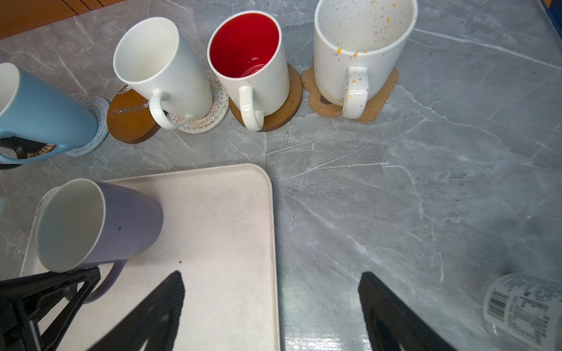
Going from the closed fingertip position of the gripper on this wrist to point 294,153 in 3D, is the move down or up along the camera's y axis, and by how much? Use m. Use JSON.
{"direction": "up", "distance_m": 0.072}

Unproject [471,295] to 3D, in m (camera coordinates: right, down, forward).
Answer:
(0.197, 0.117, 0.196)

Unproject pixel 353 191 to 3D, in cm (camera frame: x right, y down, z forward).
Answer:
(9.6, 2.5, 24.2)

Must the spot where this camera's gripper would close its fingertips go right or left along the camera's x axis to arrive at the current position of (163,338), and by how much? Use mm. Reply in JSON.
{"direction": "left", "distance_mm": 44}

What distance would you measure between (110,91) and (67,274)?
31.0cm

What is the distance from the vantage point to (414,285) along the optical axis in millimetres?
207

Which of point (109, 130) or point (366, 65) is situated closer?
point (366, 65)

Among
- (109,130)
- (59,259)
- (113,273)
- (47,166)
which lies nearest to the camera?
(59,259)

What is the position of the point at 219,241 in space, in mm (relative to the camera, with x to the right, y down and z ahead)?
(-71, 86, 255)

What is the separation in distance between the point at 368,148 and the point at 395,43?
0.371ft

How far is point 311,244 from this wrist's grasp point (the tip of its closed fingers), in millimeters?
152

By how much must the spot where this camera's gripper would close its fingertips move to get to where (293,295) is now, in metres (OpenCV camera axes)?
(0.023, 0.084, 0.132)

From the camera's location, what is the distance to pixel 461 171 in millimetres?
225

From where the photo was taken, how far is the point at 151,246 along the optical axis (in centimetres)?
27.1

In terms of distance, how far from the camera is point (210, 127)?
0.296 metres

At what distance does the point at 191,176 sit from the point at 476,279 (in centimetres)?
34.6

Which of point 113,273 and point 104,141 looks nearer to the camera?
point 113,273

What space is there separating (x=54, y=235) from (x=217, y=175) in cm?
18.0

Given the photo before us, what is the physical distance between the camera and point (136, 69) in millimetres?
243

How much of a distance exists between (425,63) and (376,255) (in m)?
0.243

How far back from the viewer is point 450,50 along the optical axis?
10.30 inches

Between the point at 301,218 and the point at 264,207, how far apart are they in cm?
4.8

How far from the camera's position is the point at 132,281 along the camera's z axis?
0.867ft

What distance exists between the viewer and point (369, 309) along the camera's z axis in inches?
3.38

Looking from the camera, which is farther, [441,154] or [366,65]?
[441,154]

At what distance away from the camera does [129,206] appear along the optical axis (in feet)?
0.736

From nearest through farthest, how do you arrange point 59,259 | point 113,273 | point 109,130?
point 59,259 → point 113,273 → point 109,130
